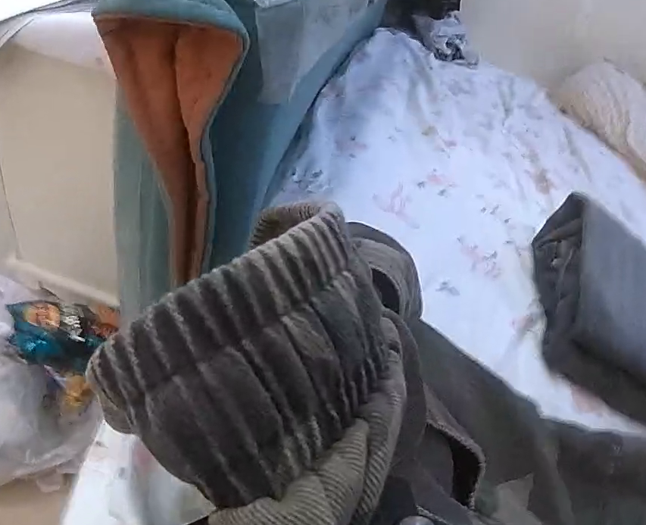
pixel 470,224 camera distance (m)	0.447
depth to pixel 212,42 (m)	0.157
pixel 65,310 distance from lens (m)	0.564
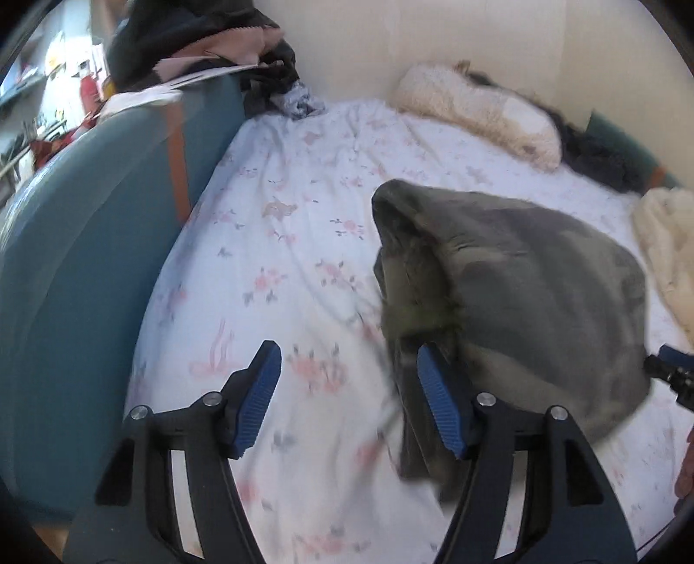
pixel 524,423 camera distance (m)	0.060
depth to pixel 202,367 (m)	0.195
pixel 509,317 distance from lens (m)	0.100
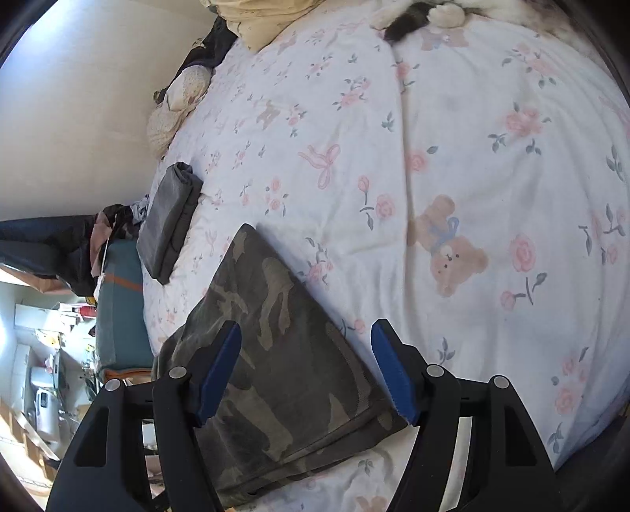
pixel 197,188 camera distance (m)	0.445
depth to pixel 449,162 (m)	0.121
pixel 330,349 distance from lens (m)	0.170
